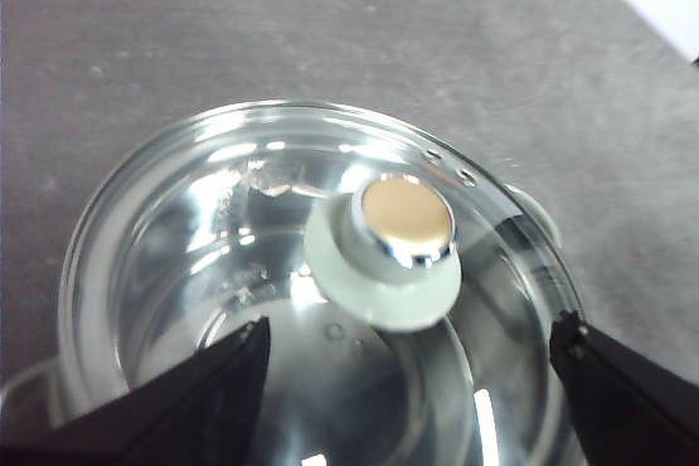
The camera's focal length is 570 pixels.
Which one's closer to my fingers, the lid or the knob?
the knob
